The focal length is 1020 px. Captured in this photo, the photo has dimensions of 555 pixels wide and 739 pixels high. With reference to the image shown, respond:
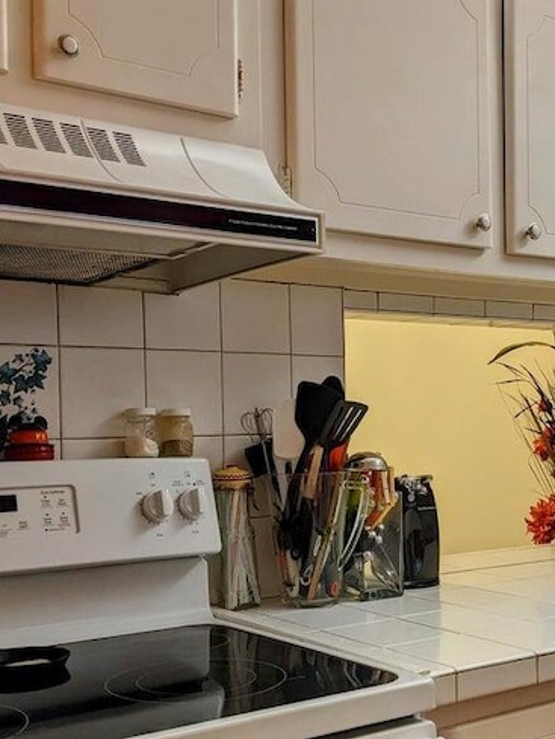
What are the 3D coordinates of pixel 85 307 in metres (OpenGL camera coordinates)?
(-0.31, 0.10, -1.70)

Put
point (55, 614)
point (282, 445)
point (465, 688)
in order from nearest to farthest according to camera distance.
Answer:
point (465, 688)
point (55, 614)
point (282, 445)

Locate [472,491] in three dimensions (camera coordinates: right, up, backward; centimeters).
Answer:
(65, -41, -334)

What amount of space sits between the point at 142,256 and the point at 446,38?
0.68 meters

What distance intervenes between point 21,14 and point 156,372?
0.62 meters

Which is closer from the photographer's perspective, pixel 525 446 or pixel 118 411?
pixel 118 411

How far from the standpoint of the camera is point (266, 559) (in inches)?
72.4

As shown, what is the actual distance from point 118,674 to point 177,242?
0.58 meters

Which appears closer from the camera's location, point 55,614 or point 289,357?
point 55,614

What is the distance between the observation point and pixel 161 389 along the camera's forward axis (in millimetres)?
1760

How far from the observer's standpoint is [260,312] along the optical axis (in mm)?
1885

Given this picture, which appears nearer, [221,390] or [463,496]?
[221,390]

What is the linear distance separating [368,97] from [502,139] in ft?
1.08

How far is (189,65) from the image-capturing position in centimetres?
149

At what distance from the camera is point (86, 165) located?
130 centimetres

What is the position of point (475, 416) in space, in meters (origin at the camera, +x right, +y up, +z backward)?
(0.65, -0.16, -3.34)

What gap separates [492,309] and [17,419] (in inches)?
43.4

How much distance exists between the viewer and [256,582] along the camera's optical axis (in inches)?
68.7

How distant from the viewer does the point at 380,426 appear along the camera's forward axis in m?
3.16

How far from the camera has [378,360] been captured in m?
3.16

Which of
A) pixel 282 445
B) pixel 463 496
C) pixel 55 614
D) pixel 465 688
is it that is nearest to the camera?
pixel 465 688

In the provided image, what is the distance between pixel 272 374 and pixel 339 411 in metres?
0.19

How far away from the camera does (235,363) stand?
6.05ft
